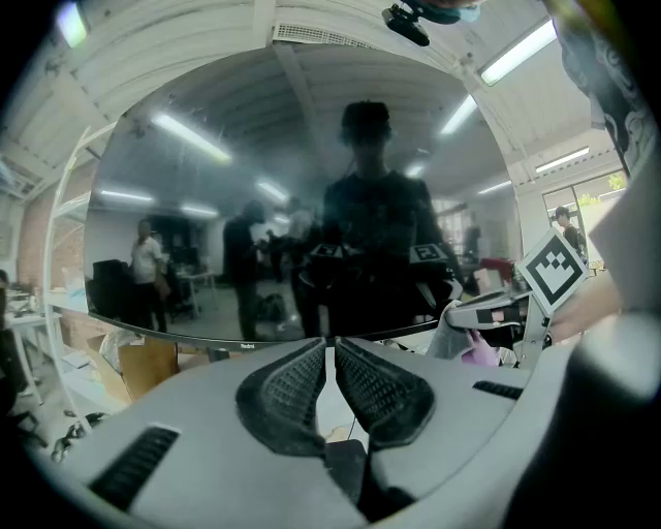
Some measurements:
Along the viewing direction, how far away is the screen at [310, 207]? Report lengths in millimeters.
I'd estimate 212 mm.
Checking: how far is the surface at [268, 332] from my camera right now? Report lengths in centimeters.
Approximately 21.4 cm.
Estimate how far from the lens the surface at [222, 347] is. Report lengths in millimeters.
It's roughly 199 mm from the lens.
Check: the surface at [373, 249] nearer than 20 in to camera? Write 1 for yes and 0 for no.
1
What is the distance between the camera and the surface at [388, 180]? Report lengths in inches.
It's about 7.5 in away.
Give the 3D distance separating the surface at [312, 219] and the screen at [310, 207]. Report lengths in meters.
About 0.018 m apart.
